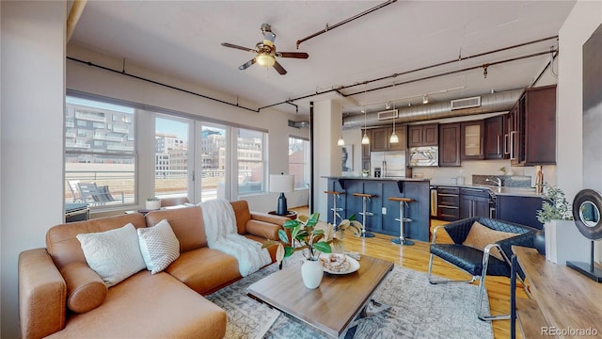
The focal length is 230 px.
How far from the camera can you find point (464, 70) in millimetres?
3648

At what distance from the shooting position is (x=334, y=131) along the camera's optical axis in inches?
212

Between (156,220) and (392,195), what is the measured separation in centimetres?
385

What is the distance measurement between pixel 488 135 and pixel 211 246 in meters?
6.10

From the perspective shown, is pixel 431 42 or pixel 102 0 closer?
pixel 102 0

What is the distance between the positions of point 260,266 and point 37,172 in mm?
1948

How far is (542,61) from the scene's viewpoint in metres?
3.38

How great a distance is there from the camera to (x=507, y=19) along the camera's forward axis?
247 centimetres

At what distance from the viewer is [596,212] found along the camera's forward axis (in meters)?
1.13

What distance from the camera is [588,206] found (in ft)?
3.90

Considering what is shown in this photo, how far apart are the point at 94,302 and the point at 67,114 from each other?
314cm

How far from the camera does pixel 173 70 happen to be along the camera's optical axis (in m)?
3.88

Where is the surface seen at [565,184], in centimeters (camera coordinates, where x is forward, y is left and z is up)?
(212, -248, -14)

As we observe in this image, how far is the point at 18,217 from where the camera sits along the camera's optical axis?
1.66 m

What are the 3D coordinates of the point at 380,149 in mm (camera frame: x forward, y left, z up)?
(6520, -2292, 583)

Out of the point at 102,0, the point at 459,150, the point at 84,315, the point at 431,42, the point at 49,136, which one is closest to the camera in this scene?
the point at 84,315

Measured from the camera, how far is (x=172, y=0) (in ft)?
7.38

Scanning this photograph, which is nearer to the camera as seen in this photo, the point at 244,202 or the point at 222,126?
the point at 244,202

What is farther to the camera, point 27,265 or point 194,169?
point 194,169

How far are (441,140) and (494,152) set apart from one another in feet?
3.56

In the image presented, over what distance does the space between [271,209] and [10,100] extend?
5.15 metres

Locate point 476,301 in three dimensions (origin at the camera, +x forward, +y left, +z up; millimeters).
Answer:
(2152, -1670, -1258)

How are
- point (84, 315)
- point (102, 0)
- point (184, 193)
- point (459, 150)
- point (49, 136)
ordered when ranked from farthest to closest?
point (459, 150) > point (184, 193) > point (102, 0) > point (49, 136) > point (84, 315)
